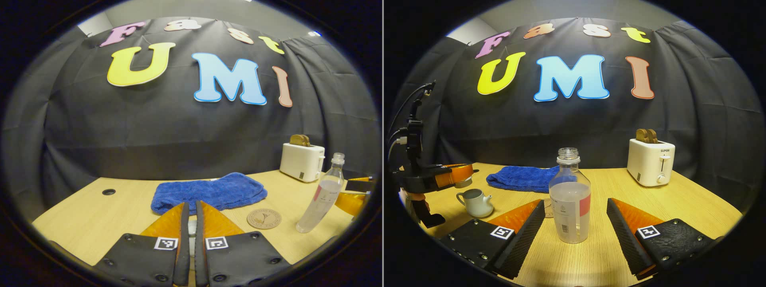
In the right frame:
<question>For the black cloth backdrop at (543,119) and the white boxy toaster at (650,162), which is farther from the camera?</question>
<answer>the black cloth backdrop</answer>
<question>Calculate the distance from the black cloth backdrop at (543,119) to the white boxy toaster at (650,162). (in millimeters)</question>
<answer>approx. 503 millimeters</answer>
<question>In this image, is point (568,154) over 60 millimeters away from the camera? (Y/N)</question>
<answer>Y</answer>
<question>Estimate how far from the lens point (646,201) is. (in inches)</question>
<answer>approx. 11.3 inches</answer>
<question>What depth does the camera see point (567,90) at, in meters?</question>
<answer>approx. 0.564 meters</answer>
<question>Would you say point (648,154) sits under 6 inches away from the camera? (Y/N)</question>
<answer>N</answer>
